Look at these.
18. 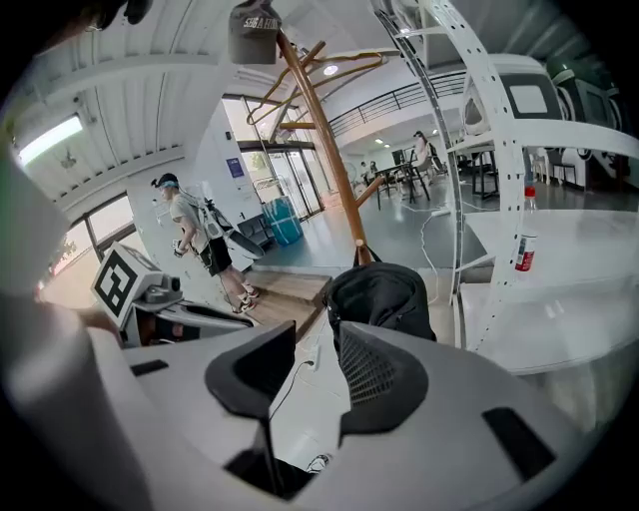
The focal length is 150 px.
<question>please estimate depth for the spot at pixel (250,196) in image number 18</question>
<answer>~3.11 metres</answer>
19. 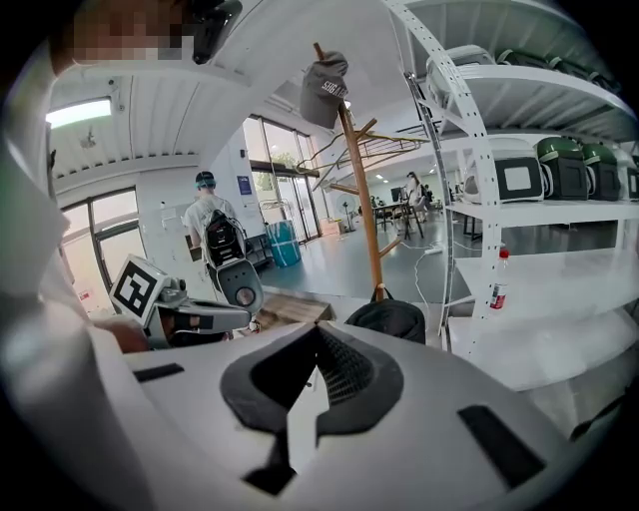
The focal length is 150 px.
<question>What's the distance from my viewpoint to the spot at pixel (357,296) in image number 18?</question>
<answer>~0.40 metres</answer>
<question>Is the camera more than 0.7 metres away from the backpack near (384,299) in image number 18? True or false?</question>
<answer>false</answer>
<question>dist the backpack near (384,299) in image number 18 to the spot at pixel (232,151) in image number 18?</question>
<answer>~4.08 metres</answer>
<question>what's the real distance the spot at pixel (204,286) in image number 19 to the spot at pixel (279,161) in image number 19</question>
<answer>~4.02 metres</answer>
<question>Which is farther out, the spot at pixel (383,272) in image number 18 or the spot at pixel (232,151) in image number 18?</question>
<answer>the spot at pixel (232,151) in image number 18</answer>
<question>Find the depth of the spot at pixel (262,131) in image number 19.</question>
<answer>~3.62 metres</answer>
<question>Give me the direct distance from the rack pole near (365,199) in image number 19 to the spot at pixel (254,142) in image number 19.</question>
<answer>~4.67 metres</answer>
